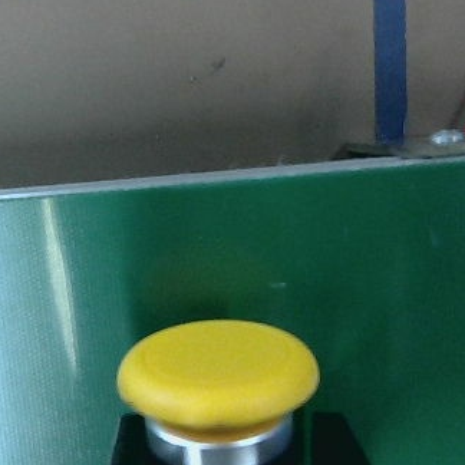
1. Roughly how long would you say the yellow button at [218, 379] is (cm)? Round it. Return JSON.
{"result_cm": 4}
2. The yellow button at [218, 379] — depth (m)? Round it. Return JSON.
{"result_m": 0.13}
